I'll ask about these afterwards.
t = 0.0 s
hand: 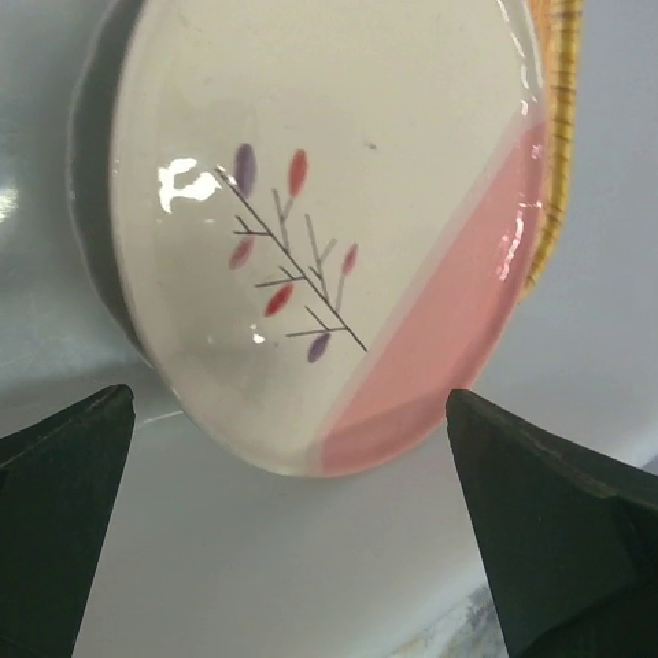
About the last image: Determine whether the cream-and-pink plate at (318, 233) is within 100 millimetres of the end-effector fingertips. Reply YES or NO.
YES

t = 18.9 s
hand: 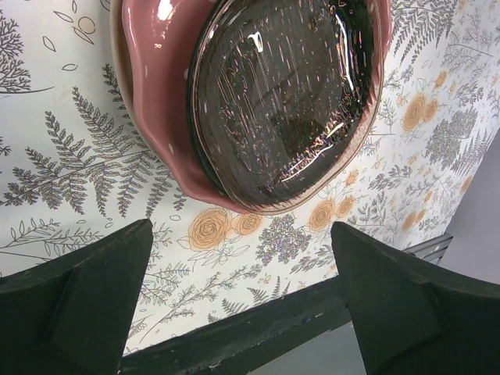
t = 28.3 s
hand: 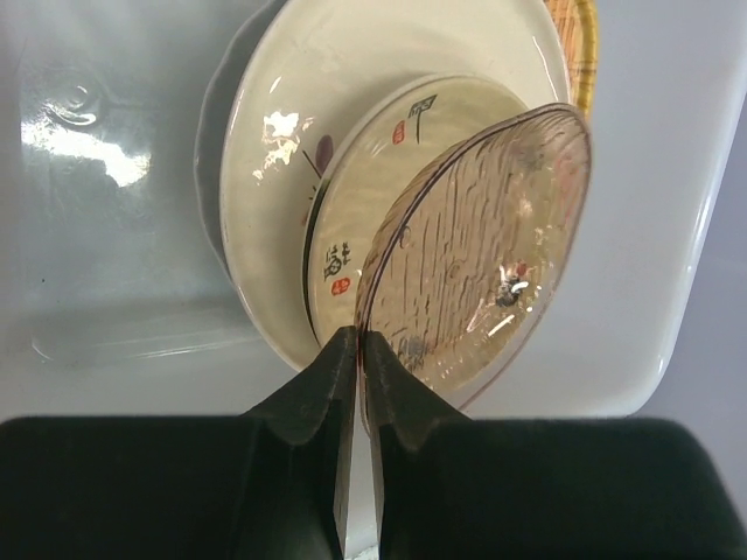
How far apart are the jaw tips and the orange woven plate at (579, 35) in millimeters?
Close to 229 millimetres.

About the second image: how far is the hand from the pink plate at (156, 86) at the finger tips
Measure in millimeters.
81 millimetres away.

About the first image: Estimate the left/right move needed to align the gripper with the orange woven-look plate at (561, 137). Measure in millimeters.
131 millimetres to the right to line up with the orange woven-look plate at (561, 137).

